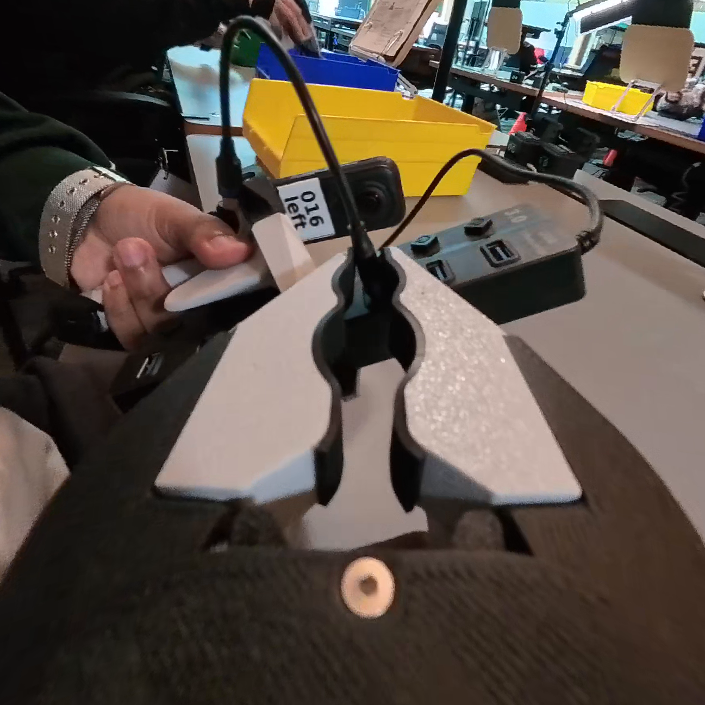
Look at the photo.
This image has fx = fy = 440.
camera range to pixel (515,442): 0.073 meters
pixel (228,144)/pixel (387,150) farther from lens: pixel (387,150)
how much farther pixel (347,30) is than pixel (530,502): 4.321 meters
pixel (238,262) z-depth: 0.180 meters
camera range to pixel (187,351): 0.172 meters
